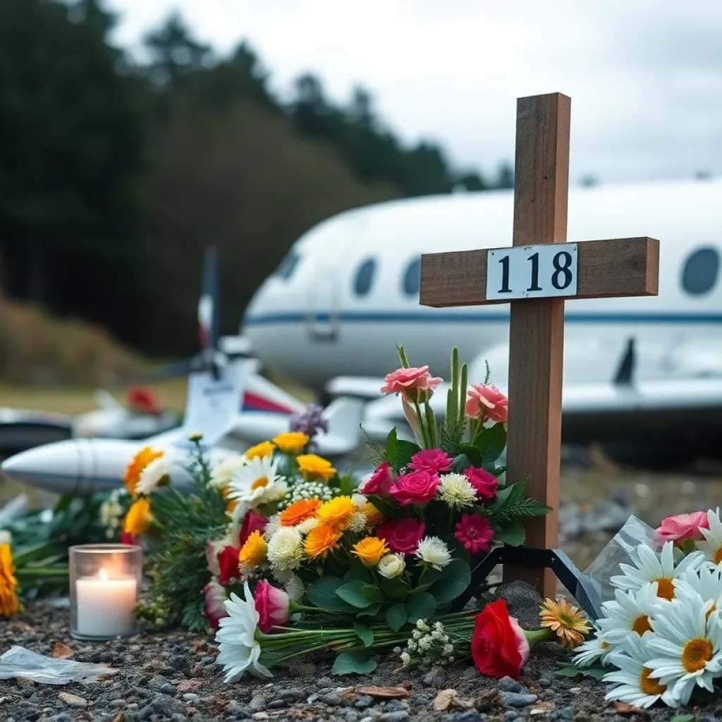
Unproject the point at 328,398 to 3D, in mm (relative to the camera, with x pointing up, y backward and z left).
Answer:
(-419, -12328, 371)

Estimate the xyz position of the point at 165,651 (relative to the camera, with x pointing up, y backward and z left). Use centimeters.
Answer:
(-89, -332, 60)

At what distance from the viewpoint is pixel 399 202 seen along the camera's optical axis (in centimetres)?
1234

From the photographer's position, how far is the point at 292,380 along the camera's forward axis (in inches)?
497

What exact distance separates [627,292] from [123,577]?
1.89 m

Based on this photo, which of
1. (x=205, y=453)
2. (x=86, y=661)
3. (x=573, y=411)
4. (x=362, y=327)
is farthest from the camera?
(x=362, y=327)

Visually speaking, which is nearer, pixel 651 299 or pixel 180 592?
pixel 180 592

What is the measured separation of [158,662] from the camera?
3.11 m

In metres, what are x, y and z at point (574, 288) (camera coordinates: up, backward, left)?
(0.21, -3.10, -0.61)

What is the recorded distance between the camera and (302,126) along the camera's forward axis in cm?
6347

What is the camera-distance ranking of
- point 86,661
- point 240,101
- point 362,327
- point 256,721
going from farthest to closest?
1. point 240,101
2. point 362,327
3. point 86,661
4. point 256,721

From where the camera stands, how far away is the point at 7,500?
7.83 metres

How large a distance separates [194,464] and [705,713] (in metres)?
2.15

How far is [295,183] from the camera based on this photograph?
43906 mm

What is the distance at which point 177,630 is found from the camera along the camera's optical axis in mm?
3680

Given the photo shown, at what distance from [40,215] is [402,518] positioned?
38.1 m

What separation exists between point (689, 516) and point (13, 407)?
15.2 meters

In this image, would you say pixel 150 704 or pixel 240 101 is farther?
pixel 240 101

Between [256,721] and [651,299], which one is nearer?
[256,721]

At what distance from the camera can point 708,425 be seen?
29.2 ft

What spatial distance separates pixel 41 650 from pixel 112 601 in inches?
10.6

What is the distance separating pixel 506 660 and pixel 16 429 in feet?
20.8

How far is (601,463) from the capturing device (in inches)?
372
